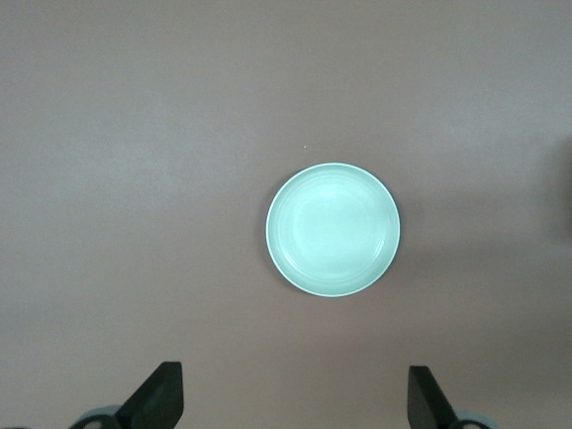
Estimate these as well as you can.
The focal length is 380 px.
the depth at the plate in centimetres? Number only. 54.1
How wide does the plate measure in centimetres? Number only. 18.5
